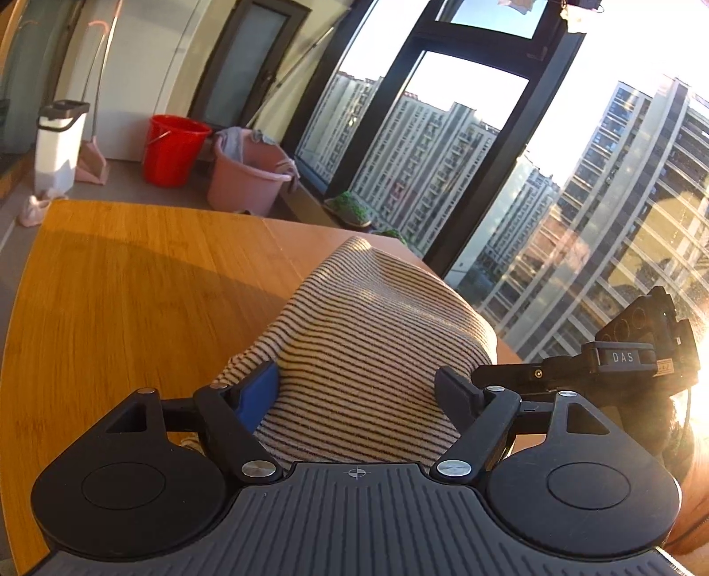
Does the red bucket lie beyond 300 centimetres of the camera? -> no
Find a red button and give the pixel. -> red button not visible
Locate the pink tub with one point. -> column 248, row 177
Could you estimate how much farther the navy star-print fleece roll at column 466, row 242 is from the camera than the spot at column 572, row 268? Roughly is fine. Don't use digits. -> no navy star-print fleece roll visible
